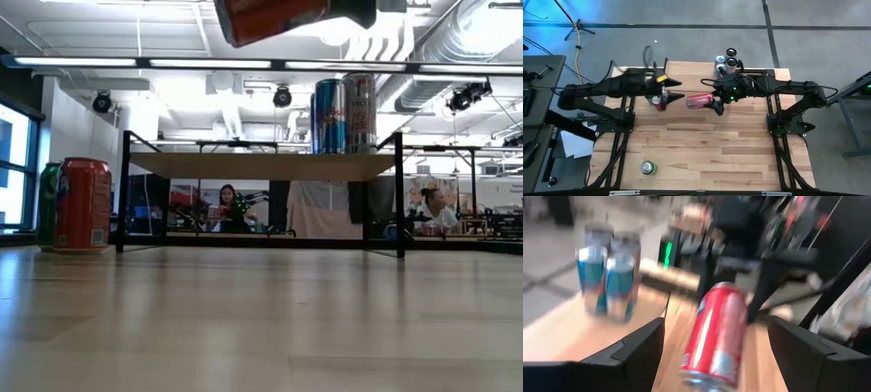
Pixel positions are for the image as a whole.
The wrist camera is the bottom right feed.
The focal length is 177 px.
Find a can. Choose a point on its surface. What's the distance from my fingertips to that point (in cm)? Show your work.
Where the fingertips would meet: pixel (714, 326), depth ≈ 11.0 cm
Can: pixel (717, 334), depth ≈ 18.1 cm
Ahead = object depth - fingertip depth = 18.1 - 11.0 = 7.1 cm
Right of the fingertips ≈ 0.9 cm
Down from the fingertips ≈ 2.1 cm
Total distance = sqrt(ahead^2 + right^2 + down^2) = sqrt(7.1^2 + 0.9^2 + 2.1^2) = 7.5 cm
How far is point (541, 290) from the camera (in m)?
1.674
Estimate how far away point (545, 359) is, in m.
0.282
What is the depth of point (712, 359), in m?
0.165
